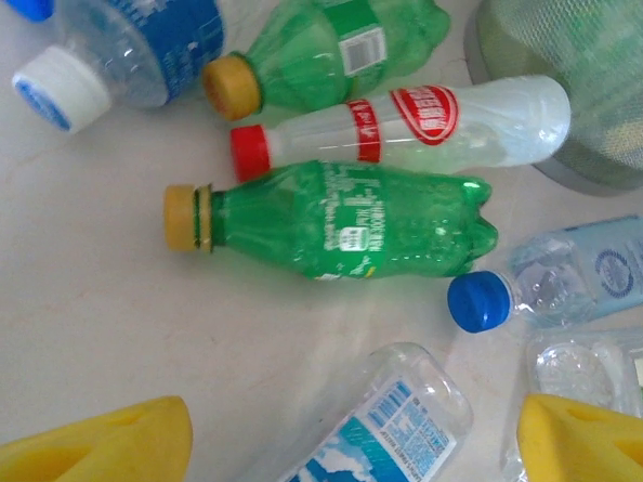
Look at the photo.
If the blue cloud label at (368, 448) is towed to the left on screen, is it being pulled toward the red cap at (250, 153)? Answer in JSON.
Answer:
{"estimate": "yes"}
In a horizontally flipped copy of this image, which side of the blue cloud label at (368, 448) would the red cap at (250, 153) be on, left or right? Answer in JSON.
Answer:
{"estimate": "right"}
